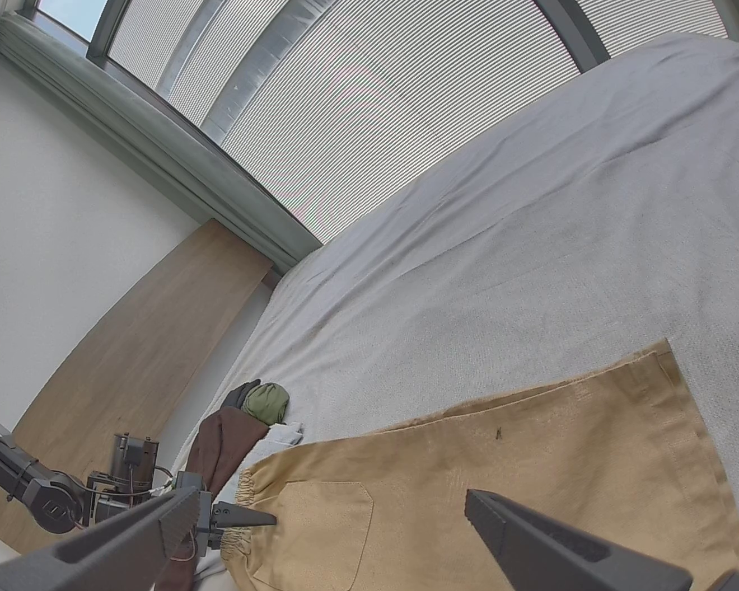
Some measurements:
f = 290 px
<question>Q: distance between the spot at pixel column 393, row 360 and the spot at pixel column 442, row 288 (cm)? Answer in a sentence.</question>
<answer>The distance from the spot at pixel column 393, row 360 to the spot at pixel column 442, row 288 is 13.1 centimeters.</answer>
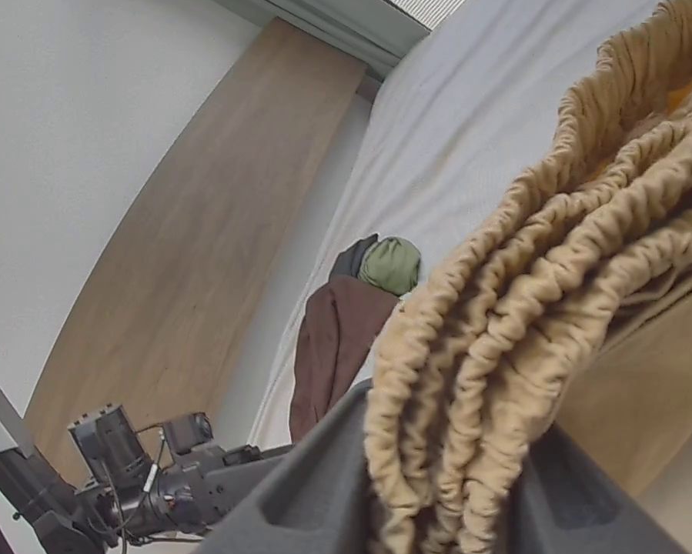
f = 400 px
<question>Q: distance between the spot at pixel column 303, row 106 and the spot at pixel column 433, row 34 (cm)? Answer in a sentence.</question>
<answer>The distance from the spot at pixel column 303, row 106 to the spot at pixel column 433, row 34 is 47.5 centimeters.</answer>
